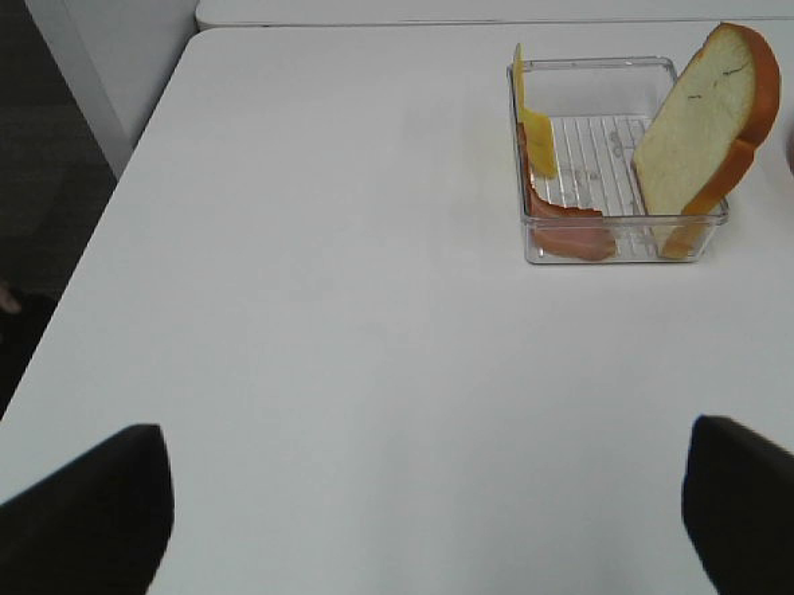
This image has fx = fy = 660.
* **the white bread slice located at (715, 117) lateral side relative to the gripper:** Right.
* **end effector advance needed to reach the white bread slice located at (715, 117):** 0.33m.
